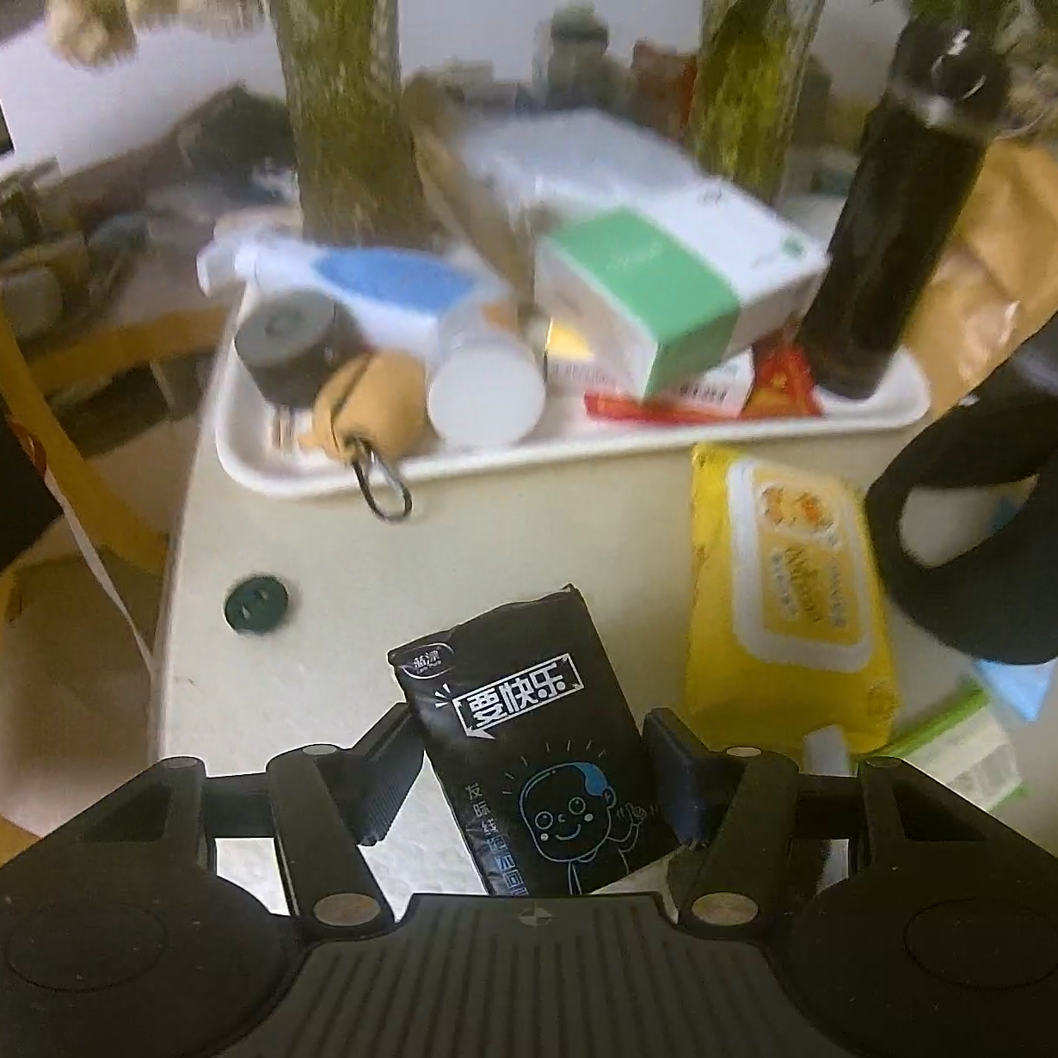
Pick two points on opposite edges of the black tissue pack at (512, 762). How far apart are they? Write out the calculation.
True size ≈ 4.6 cm
Endpoints: (443, 791), (631, 713)
Size in the image = √((631 − 443)² + (791 − 713)²) = 204 px
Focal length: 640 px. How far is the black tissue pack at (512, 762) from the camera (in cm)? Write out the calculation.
Depth = focal length × true size ÷ size in the image = 640 × 4.6 ÷ 204 = 14.4 cm
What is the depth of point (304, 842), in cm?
7.0
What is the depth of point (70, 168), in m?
0.593
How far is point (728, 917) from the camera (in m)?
0.058
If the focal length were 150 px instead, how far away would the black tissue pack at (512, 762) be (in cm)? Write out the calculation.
Depth = focal length × true size ÷ size in the image = 150 × 4.6 ÷ 204 = 3.4 cm
